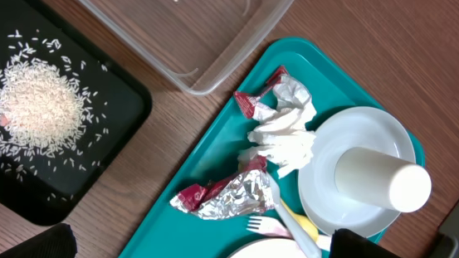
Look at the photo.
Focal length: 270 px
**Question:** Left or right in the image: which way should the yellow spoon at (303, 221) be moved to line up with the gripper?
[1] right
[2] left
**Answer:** 2

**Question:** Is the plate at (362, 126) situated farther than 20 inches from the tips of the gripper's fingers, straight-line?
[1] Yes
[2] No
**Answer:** 2

